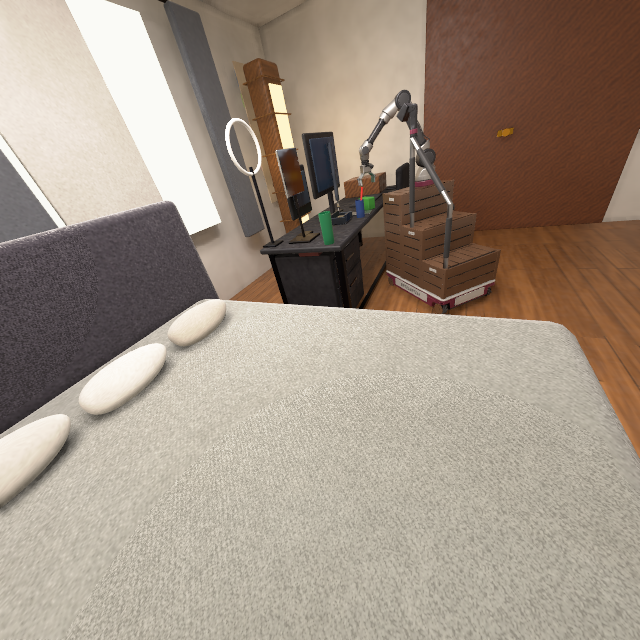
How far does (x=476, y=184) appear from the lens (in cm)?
306.3

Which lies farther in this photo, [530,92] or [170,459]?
[530,92]

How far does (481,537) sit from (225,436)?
0.69 m

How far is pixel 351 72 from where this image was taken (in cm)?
297.5

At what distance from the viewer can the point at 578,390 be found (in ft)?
2.26

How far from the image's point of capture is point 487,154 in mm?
2870

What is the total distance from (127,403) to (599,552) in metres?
1.39

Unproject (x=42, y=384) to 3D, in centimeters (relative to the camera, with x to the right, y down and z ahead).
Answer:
(-125.3, 29.1, 112.7)

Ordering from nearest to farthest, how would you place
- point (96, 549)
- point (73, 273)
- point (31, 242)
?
point (96, 549) → point (31, 242) → point (73, 273)

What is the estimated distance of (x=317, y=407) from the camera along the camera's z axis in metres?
0.81

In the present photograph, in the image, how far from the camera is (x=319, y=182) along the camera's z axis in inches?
78.81

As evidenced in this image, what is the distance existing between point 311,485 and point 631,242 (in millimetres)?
3583

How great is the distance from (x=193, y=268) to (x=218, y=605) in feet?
5.59

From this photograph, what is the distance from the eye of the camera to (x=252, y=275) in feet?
11.06

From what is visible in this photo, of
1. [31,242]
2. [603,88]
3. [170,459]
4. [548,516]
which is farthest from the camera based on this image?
[603,88]

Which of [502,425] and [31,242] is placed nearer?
[502,425]

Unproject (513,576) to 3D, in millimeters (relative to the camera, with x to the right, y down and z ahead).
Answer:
(339, 449, 437)

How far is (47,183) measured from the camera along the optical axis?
1.47 metres

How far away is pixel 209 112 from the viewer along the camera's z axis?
2.33m

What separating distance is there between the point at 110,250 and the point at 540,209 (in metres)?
4.16

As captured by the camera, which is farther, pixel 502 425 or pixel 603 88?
pixel 603 88

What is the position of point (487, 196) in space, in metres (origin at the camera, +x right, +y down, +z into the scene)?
(2.071, -1.527, 3.084)

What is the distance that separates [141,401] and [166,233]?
41.75 inches
